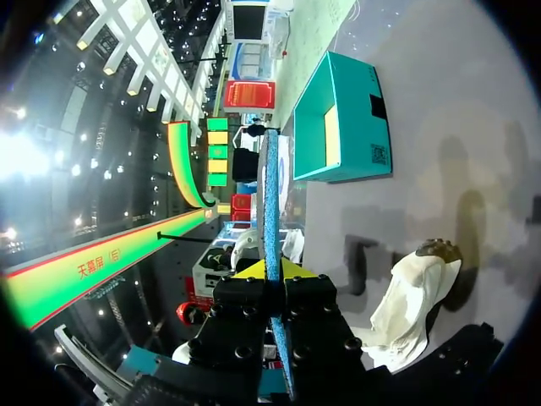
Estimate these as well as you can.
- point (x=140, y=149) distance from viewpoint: 497cm
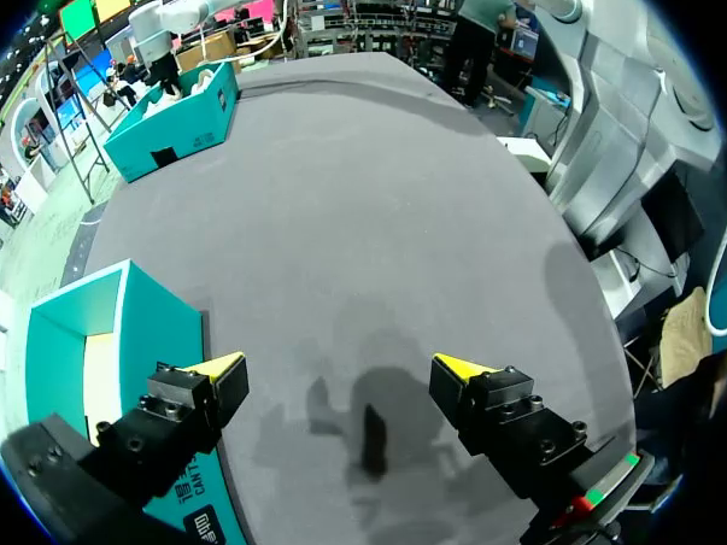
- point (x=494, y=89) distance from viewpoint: 246cm
